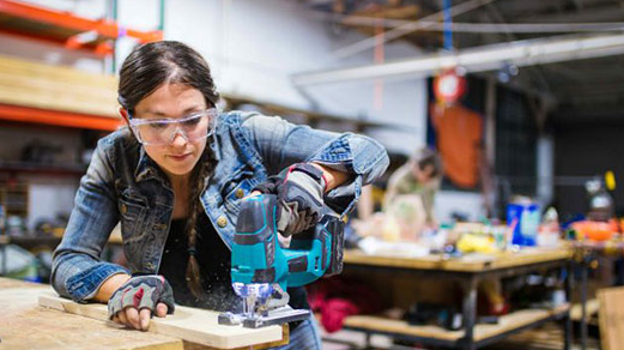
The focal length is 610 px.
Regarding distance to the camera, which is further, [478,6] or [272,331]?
[478,6]

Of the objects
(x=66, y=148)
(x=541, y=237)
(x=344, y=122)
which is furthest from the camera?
(x=344, y=122)

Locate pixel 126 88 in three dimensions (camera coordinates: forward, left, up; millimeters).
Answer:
(1285, 387, 181)

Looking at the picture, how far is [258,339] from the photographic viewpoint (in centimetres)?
107

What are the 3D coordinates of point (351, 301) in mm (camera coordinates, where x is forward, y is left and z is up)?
(3197, -207, -660)

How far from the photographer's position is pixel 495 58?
692 centimetres

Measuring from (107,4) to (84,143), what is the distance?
1403 mm

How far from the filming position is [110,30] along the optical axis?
498cm

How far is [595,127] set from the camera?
15578 millimetres

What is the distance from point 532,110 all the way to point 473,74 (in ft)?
11.3

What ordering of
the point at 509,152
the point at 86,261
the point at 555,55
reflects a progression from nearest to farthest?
the point at 86,261 < the point at 555,55 < the point at 509,152

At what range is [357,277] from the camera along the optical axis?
356 centimetres

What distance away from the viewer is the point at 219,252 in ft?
4.61

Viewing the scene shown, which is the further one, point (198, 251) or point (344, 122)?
point (344, 122)

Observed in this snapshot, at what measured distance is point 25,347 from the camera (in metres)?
0.96

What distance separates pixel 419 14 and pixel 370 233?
597 cm

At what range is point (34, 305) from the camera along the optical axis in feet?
4.49

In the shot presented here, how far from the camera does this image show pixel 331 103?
9162 millimetres

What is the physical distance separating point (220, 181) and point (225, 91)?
590 cm

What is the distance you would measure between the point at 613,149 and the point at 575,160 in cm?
94

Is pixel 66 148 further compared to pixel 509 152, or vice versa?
pixel 509 152

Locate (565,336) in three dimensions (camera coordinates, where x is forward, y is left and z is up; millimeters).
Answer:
(3658, -1523, -966)

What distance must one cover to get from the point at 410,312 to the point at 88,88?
3201 millimetres
